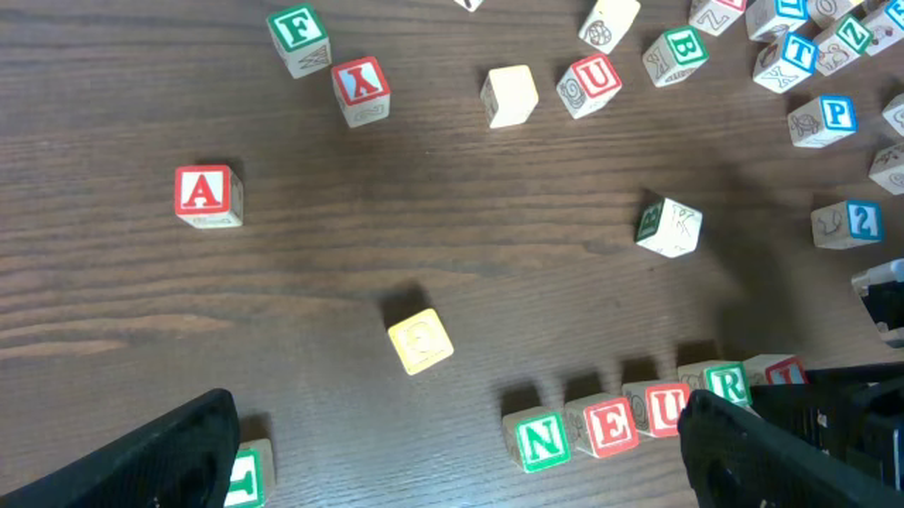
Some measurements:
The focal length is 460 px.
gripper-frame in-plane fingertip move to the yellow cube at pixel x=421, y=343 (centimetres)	left by 2, then down by 9
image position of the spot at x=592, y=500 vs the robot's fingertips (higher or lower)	lower
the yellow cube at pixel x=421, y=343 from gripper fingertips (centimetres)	18
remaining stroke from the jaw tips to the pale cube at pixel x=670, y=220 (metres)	0.22
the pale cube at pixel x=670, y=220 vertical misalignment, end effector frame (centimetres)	down by 5
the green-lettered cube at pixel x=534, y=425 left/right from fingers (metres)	right by 0.05
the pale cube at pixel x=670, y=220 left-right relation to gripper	right
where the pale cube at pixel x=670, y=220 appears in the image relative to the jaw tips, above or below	above
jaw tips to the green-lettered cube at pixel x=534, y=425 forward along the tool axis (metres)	0.13
